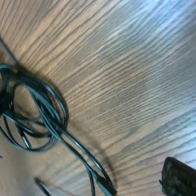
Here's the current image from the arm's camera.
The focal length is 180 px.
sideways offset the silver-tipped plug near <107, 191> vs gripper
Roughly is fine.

39 mm right

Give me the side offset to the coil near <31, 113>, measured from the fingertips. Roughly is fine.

75 mm left

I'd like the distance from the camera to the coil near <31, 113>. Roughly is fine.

283 mm

